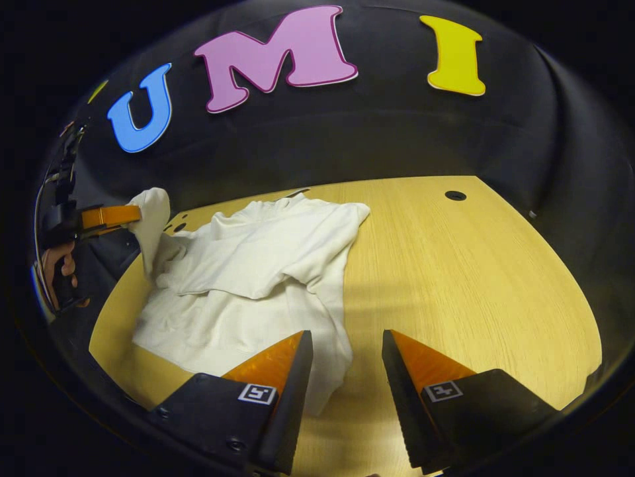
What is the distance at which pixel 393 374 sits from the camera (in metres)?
0.089

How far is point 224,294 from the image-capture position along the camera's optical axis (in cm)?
29.8

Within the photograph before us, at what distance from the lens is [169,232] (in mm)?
648

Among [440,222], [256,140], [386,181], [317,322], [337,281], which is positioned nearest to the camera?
[317,322]

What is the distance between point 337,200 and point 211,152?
1.303 feet

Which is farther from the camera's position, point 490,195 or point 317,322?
point 490,195

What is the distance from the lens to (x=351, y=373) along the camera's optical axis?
0.612 ft

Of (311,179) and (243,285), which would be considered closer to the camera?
(243,285)

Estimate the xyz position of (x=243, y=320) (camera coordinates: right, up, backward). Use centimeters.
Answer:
(-11.2, -13.4, -27.5)

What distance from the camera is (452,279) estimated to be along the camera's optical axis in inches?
10.01

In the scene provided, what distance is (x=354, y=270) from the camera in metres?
0.317

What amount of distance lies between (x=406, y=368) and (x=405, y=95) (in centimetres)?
53.5

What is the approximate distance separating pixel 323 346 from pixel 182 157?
0.661 m

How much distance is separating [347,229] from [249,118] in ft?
1.295

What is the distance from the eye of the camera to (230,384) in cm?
6.7

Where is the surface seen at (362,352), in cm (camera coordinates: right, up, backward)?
(4.7, -14.7, -20.6)

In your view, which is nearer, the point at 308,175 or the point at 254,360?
the point at 254,360

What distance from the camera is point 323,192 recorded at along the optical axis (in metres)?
0.577

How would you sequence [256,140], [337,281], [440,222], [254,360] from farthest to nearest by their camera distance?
[256,140] > [440,222] > [337,281] > [254,360]

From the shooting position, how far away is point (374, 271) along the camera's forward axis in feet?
1.005

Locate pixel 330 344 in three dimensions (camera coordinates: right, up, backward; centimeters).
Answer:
(1.1, -13.7, -21.3)

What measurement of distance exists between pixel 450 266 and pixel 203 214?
731 millimetres

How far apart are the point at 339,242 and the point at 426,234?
16.6 cm
